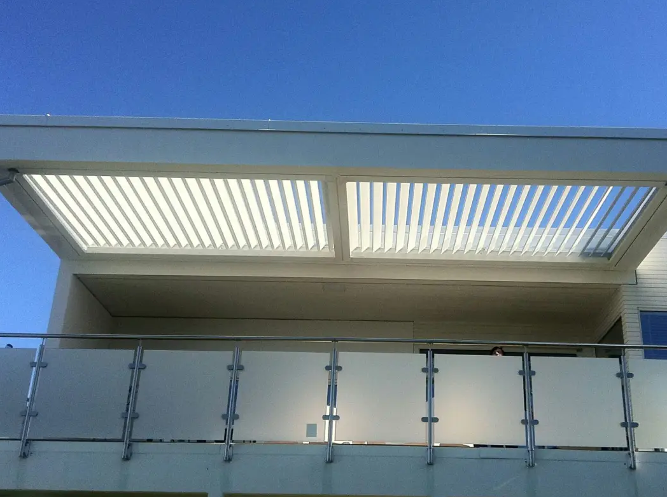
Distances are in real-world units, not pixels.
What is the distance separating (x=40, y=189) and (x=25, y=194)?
17cm

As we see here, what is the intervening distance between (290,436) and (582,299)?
5.23 m

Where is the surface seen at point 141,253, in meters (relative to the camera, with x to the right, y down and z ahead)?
(-2.44, 0.07, 10.33)

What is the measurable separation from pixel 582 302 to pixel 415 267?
2.51 m

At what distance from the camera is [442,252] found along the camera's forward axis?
1021 centimetres

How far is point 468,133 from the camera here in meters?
7.78

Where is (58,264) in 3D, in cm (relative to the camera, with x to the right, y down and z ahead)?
(-357, 20, 1058)

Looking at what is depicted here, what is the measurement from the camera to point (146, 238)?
10.2 meters

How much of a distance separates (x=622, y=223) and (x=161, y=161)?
5305mm

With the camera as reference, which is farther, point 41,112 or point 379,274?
point 379,274

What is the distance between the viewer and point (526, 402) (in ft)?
23.9

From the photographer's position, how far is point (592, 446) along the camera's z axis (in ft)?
23.3

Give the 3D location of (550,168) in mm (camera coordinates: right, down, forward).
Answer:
(2134, -790, 7695)

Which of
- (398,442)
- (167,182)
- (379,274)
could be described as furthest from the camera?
(379,274)

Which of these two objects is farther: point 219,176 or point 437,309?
point 437,309

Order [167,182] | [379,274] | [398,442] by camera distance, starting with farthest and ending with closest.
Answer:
[379,274] > [167,182] > [398,442]

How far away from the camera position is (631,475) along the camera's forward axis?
6942mm

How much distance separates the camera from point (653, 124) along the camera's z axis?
780 centimetres

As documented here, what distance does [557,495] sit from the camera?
695 centimetres

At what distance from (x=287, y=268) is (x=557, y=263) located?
3.49 meters

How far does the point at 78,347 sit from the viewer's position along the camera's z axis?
11.2 metres

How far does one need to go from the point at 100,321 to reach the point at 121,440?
15.5 ft
